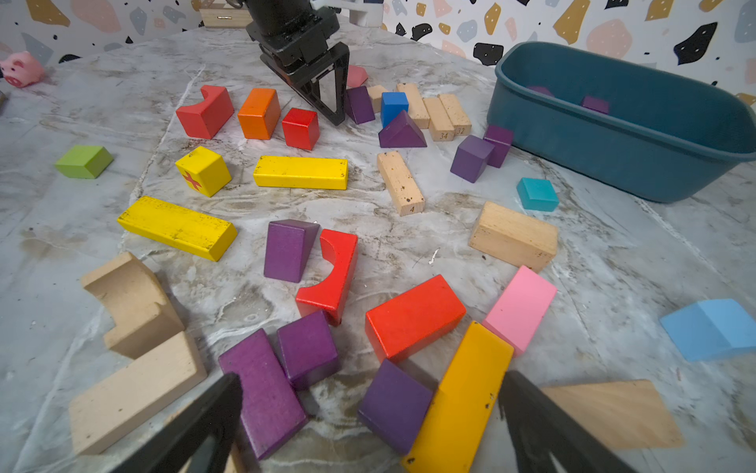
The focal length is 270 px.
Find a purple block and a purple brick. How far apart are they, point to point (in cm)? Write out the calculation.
Purple block: pixel (274, 418), depth ≈ 14.2 cm
Purple brick: pixel (395, 405), depth ≈ 13.4 cm
Offset in the image plane ≈ 6.5 cm
Depth offset = 14.2 - 13.4 = 0.8 cm
Total distance = √(offset in the image plane² + depth offset²) = √(6.5² + 0.8²) = 6.5 cm
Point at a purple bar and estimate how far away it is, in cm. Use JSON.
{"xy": [500, 136], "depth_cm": 28.9}
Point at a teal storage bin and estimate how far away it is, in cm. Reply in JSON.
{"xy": [634, 158], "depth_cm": 25.9}
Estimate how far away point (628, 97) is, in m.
0.345
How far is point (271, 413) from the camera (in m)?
0.143
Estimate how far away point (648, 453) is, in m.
0.154
